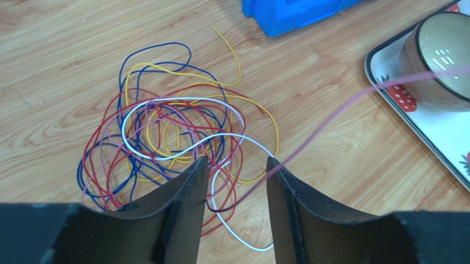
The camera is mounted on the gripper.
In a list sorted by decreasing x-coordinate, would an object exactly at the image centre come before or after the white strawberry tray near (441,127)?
after
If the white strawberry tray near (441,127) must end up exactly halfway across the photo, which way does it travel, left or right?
left
